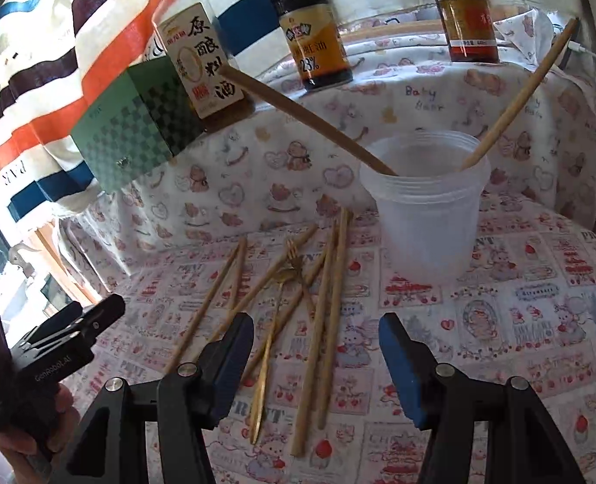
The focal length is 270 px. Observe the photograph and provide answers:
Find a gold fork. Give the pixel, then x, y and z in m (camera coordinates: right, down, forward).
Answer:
[294,261], at (-0.004, 0.020, 0.281)

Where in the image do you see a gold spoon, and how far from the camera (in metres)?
[267,347], 0.203 metres

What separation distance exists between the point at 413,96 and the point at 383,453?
11.42 inches

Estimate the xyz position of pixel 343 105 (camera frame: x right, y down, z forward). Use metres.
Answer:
(0.043, -0.135, 0.235)

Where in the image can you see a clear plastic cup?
[429,226]

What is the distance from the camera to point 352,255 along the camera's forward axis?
10.37 inches

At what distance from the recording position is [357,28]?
11.62 inches

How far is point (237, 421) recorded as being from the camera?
0.164 m

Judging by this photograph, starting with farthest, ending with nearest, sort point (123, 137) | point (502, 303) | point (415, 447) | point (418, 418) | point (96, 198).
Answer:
point (96, 198)
point (123, 137)
point (502, 303)
point (415, 447)
point (418, 418)

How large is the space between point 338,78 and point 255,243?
0.227 meters

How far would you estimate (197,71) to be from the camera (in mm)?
241

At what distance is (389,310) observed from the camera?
0.649ft

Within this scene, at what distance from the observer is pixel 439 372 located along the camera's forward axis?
0.219 feet

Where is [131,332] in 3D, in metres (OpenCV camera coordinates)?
(-0.225, 0.119, 0.291)

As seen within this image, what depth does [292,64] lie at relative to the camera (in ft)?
0.998

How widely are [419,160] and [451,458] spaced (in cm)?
21.5

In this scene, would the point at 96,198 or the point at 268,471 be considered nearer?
the point at 268,471

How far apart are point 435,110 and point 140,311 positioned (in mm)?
439

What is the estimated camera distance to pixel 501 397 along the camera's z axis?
0.053m

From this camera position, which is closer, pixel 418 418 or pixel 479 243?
pixel 418 418
